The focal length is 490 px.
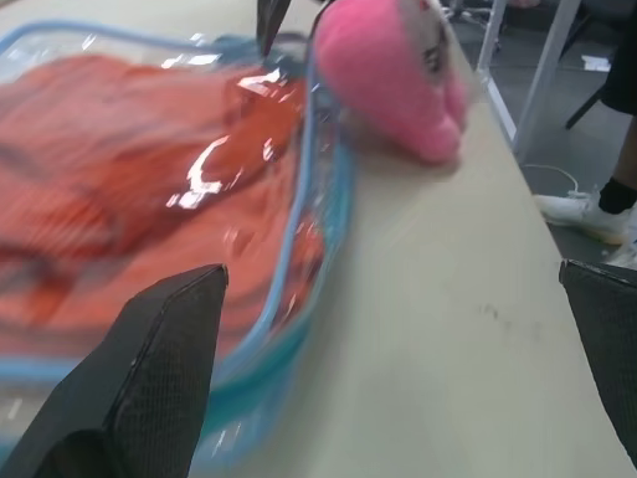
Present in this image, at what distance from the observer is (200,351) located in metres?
0.086

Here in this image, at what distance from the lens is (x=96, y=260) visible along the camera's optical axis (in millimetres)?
164

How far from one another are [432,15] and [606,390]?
20.8cm

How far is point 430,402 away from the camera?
0.506ft

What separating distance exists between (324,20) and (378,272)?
120mm

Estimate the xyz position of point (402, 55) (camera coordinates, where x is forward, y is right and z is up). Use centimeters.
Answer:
(21.5, 3.7, 8.1)

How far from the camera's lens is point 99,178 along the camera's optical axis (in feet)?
0.608

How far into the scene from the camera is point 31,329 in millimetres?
150

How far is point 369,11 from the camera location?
0.701 ft

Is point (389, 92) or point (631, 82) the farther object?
point (631, 82)

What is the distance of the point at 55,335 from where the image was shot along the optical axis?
0.149 m

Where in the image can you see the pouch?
(304, 206)

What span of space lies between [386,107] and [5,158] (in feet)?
0.527

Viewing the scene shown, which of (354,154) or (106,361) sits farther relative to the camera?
(354,154)

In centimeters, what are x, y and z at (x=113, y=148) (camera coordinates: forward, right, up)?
(20.1, -8.3, 3.7)

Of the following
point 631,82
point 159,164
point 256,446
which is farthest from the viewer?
point 631,82

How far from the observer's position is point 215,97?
0.799 ft
